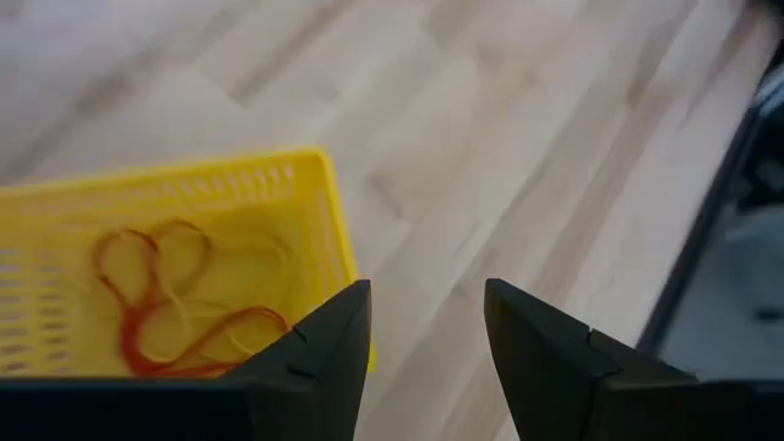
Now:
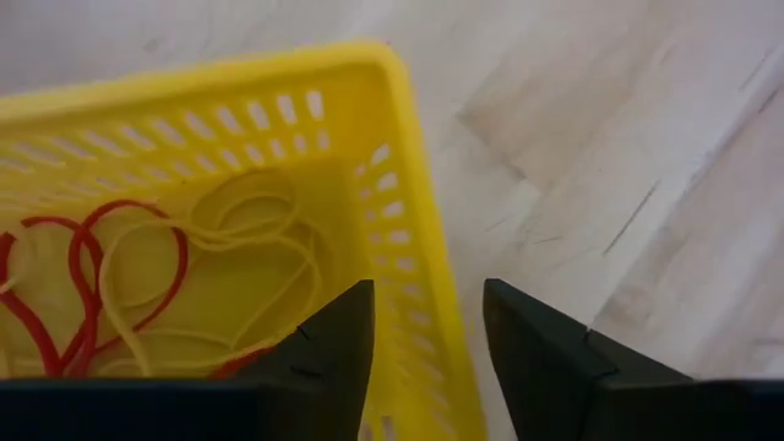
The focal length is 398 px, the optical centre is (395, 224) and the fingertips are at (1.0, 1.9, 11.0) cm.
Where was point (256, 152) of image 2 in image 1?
[252, 197]
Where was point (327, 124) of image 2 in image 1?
[294, 182]
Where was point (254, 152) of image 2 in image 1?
[251, 197]
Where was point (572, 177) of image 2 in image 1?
[430, 216]
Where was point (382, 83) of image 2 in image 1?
[321, 167]
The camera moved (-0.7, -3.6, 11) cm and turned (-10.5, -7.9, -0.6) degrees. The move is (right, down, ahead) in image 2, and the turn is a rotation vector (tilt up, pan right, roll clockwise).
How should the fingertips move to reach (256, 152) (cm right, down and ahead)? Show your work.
Same point in image 1: (252, 197)
Lens distortion: small
Corrected for the turn = (252, 197) rotated by (10.5, 7.9, 0.6) degrees = (309, 123)
Shift in x = 309 − 256 = 53 px
Pixels from centre = 309 − 395 = -86 px
Depth = (focal length × move right − pixels from centre × move ahead) ÷ shift = (398 × (-0.7) − (-86) × 11) ÷ 53 = (-278.6 − (-946)) ÷ 53 = 667.4 ÷ 53 = 12.6 cm
Right of the camera = (x − centre x) × depth ÷ focal length = (256 − 395) × 12.6 ÷ 398 = -4.4 cm
Down from the camera = (y − centre y) × depth ÷ focal length = (152 − 224) × 12.6 ÷ 398 = -2.3 cm
Offset = (right, down, depth) − fingertips = (-4.4, -2.3, 12.6) − (1.0, 1.9, 11.0) = (-5.4, -4.2, 1.6) cm
If I closed now, would that point be between the fingertips? no
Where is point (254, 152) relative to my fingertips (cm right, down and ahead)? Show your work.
Same point in image 1: (251, 197)
Lens distortion: small
Corrected for the turn = (251, 197) rotated by (10.5, 7.9, 0.6) degrees = (308, 123)
Shift in x = 308 − 254 = 54 px
Pixels from centre = 308 − 395 = -87 px
Depth = (focal length × move right − pixels from centre × move ahead) ÷ shift = (398 × (-0.7) − (-87) × 11) ÷ 54 = (-278.6 − (-957)) ÷ 54 = 678.4 ÷ 54 = 12.6 cm
Right of the camera = (x − centre x) × depth ÷ focal length = (254 − 395) × 12.6 ÷ 398 = -4.5 cm
Down from the camera = (y − centre y) × depth ÷ focal length = (152 − 224) × 12.6 ÷ 398 = -2.3 cm
Offset = (right, down, depth) − fingertips = (-4.5, -2.3, 12.6) − (1.0, 1.9, 11.0) = (-5.5, -4.2, 1.6) cm
If I closed now, would that point be between the fingertips? no
